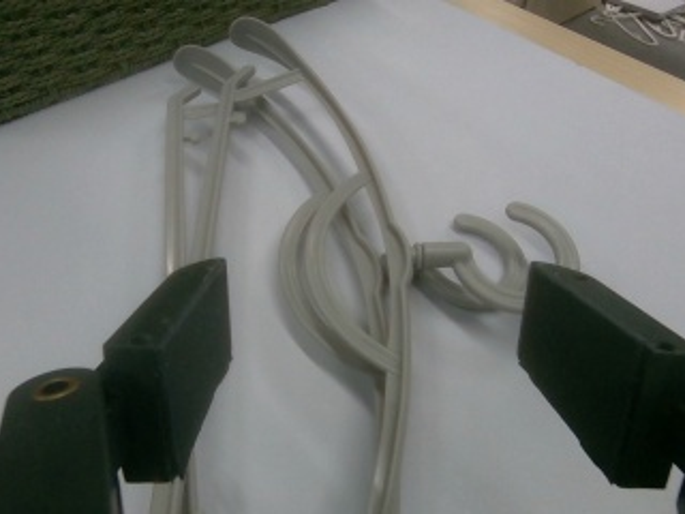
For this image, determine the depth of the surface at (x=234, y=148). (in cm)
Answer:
31.1 centimetres or so.
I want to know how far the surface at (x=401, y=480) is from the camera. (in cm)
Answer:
Around 19.1 centimetres.
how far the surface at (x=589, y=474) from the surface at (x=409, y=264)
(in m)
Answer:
Looks like 0.121 metres.
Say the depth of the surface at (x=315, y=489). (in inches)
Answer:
That's 7.4 inches.
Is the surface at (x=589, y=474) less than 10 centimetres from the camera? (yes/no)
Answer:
no
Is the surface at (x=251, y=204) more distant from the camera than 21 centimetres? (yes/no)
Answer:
yes
